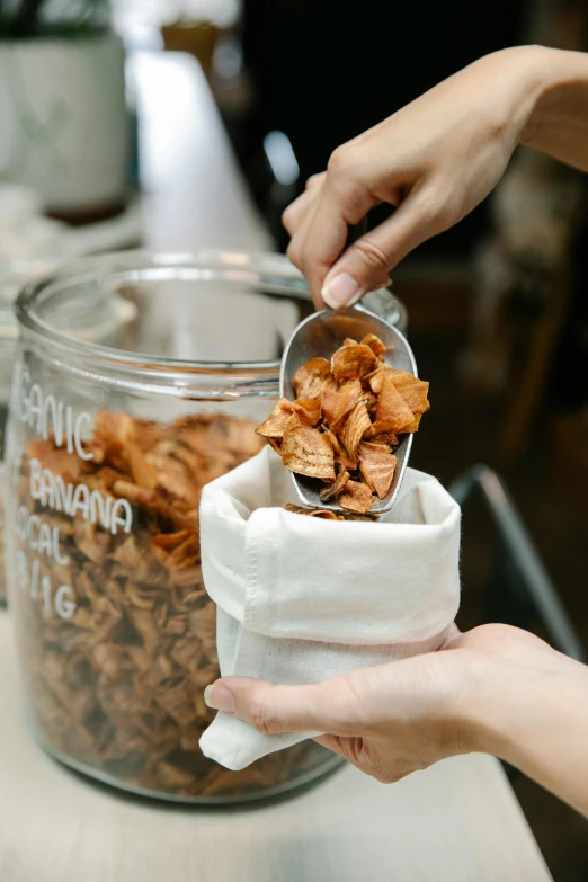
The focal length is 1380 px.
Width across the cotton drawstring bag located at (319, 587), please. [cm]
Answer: 12.4cm
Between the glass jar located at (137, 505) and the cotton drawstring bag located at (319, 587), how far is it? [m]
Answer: 0.138m
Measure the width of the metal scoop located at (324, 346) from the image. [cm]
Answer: 7.1cm
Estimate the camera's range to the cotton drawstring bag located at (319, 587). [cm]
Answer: 60.5cm
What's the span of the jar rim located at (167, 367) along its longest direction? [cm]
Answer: 20.4cm
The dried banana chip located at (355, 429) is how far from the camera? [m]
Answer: 0.656m
